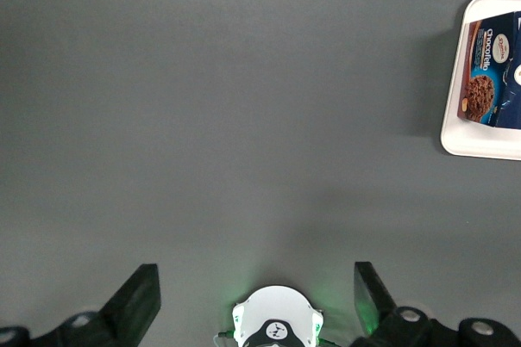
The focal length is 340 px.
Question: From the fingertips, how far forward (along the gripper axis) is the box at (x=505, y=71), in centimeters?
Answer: Around 28.5 centimeters forward.

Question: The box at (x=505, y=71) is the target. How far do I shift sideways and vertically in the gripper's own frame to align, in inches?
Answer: Go 12.0 inches right and 4.6 inches up.

